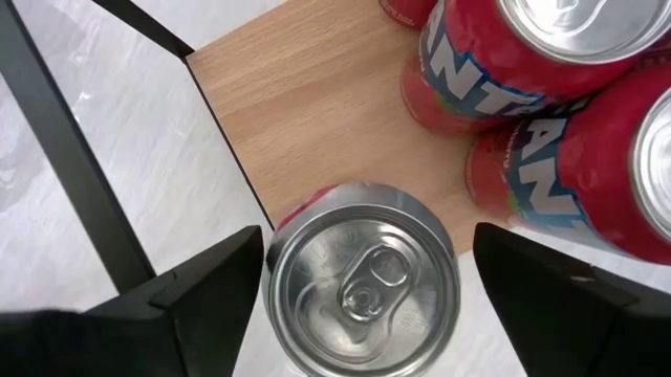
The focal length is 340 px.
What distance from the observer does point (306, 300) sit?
0.286 feet

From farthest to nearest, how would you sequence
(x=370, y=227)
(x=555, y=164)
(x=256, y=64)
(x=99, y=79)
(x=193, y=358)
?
(x=99, y=79) > (x=256, y=64) > (x=555, y=164) > (x=370, y=227) > (x=193, y=358)

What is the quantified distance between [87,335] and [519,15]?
0.121m

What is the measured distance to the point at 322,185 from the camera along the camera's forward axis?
213 mm

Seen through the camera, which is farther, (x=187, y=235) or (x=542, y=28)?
(x=187, y=235)

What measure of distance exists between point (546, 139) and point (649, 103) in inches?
1.42

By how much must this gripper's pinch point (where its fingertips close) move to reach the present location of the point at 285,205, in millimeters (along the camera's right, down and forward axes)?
(-40, -8, 106)

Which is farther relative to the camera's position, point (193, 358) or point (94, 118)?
point (94, 118)

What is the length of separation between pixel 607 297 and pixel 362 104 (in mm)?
168

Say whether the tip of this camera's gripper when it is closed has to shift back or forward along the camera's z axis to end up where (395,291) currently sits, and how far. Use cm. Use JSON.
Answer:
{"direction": "back", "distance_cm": 2.2}

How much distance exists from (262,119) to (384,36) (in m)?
0.091

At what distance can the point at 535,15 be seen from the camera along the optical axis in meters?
0.096

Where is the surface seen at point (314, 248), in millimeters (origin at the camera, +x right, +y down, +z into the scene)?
(-5, 15, 88)

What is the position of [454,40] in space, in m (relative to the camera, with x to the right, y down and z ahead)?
(0.043, -0.052, 0.119)

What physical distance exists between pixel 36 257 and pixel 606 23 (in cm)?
37.0

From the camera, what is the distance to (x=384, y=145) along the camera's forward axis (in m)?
0.211

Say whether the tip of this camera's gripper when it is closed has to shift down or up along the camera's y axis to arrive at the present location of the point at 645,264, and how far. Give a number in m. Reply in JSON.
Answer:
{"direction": "down", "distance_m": 0.039}

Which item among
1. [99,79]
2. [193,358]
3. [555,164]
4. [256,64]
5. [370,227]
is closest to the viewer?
[193,358]

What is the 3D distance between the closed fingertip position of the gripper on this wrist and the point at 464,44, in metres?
0.076

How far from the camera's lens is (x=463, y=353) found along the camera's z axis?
10.38 inches

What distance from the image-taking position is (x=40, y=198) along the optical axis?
265 mm

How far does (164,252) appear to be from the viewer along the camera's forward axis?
0.264 metres

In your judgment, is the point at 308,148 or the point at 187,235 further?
the point at 187,235

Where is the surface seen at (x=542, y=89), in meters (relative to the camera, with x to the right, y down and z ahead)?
(0.068, -0.032, 0.109)

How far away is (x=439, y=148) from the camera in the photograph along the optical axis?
21.0 centimetres

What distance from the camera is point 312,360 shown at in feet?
0.280

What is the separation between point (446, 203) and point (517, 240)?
4.82 inches
